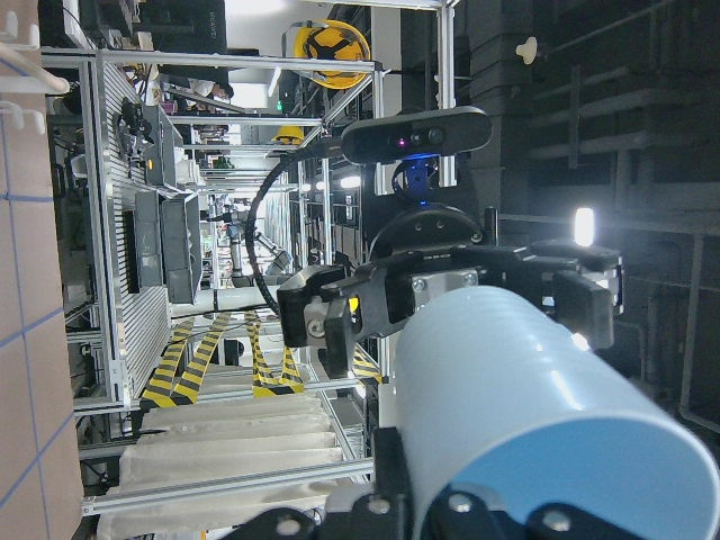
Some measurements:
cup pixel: [540, 417]
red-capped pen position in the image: can't see any red-capped pen
